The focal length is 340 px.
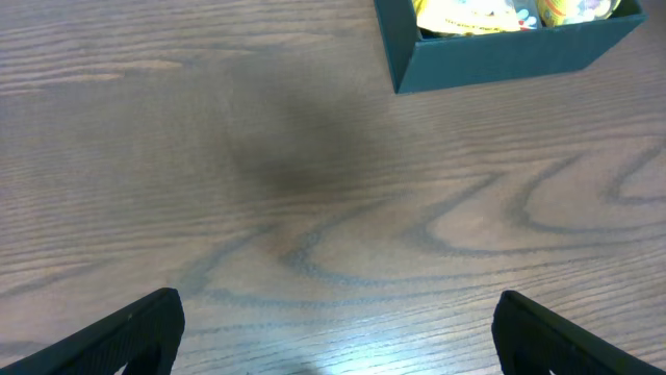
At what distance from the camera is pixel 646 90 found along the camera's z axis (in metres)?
0.348

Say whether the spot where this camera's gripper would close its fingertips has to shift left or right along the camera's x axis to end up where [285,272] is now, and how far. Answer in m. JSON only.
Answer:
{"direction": "left", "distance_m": 0.043}

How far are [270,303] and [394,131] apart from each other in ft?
0.638

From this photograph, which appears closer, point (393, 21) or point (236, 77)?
point (393, 21)

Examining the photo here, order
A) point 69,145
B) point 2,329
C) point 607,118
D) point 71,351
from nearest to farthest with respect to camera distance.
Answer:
point 71,351
point 2,329
point 69,145
point 607,118

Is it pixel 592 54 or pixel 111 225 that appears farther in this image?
pixel 592 54

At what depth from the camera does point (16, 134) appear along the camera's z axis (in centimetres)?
31.8

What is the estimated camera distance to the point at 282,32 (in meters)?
0.354

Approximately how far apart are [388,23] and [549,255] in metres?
0.265

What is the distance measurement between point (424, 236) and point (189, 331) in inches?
8.46

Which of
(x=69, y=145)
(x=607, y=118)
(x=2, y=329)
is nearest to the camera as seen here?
(x=2, y=329)

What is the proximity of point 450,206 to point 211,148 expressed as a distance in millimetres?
229

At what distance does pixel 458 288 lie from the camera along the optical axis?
11.51 inches

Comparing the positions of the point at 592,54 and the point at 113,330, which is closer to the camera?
the point at 113,330

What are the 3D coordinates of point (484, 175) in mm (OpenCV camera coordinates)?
(140, -12, 319)

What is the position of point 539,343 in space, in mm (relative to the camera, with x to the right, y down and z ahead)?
(45, 34, 74)

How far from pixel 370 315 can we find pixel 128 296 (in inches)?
8.11

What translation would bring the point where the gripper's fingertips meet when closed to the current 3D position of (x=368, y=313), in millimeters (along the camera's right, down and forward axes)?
(29, 72, 190)

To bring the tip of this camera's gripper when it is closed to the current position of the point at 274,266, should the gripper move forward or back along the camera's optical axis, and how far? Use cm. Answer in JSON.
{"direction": "forward", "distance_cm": 19.8}

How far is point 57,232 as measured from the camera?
0.296 m

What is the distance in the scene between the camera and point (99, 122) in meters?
0.323

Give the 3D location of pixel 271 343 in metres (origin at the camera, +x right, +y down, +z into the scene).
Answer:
(-0.054, 0.128, 0.277)

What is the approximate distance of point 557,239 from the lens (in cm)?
30.5

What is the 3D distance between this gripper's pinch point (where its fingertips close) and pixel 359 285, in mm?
203

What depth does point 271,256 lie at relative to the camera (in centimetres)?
29.5

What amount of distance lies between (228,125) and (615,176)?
1.235ft

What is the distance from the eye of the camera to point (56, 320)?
278 mm
